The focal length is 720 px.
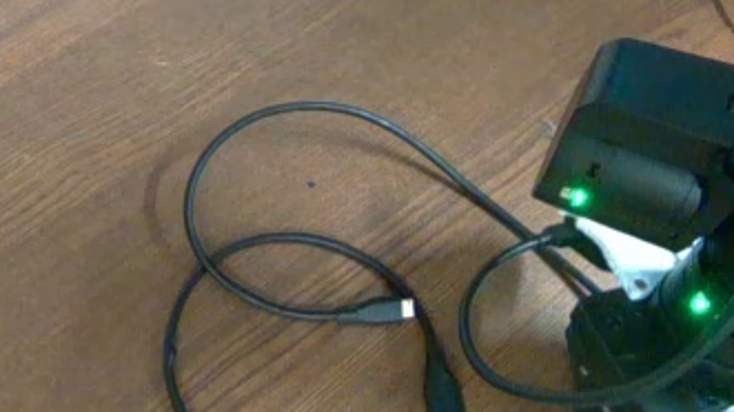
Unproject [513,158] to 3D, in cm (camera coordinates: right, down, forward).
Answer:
(9.7, -3.2, 50.7)

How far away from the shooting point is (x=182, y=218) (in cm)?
43.8

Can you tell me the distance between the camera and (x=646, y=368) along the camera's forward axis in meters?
0.34

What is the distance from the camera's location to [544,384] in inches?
17.09

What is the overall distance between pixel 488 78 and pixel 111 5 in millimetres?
278

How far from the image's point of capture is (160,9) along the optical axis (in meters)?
0.51

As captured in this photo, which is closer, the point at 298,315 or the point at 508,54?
the point at 298,315

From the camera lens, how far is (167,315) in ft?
1.34

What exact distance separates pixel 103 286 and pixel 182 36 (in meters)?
0.20

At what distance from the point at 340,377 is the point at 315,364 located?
1.6 cm

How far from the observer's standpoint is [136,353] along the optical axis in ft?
1.29

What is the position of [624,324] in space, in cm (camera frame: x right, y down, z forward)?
(11.8, 5.6, 35.3)

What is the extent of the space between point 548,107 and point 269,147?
8.01 inches

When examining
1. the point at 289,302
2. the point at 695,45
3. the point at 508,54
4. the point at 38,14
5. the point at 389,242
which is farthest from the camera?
the point at 695,45

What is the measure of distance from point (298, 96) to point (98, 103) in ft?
0.45

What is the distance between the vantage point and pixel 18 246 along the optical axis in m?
0.41

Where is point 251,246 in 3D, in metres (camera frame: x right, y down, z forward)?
(-0.072, 0.025, 0.438)

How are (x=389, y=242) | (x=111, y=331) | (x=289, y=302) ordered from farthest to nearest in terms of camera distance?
(x=389, y=242)
(x=289, y=302)
(x=111, y=331)

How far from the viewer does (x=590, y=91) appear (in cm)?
27.1

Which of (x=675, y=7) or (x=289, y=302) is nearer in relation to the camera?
(x=289, y=302)

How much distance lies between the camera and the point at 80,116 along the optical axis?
0.46 m

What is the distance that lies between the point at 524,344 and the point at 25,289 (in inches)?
11.69

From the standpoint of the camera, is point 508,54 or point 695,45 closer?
point 508,54
